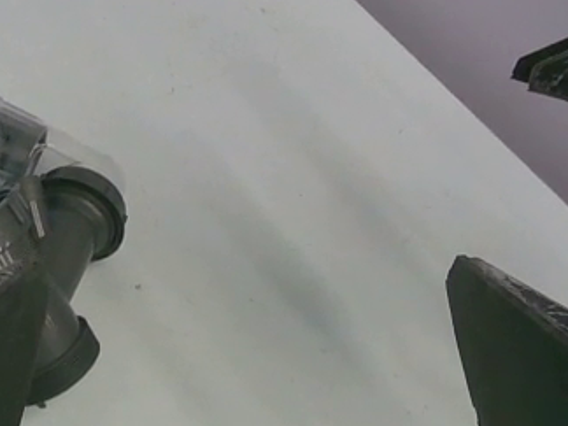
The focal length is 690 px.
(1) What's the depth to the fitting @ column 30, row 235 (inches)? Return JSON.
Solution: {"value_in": 14.3}
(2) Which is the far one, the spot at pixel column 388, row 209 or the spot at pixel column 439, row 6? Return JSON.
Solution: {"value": "spot at pixel column 439, row 6"}
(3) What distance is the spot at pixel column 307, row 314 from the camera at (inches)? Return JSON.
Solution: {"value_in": 20.4}
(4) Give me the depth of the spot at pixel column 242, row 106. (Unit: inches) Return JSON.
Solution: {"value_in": 24.9}
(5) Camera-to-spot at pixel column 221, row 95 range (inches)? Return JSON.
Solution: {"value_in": 24.7}
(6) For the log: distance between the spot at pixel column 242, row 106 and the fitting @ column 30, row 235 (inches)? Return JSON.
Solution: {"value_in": 12.1}
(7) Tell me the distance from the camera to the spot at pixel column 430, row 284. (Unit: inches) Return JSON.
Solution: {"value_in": 23.9}
